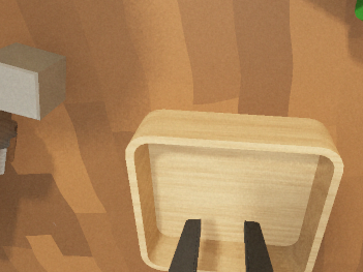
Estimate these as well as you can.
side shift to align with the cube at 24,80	7.6 cm to the left
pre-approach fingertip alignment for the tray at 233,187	0.5 cm to the right / 0.1 cm up
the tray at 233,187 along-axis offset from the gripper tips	2.3 cm
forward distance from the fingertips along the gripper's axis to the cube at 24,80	0.8 cm
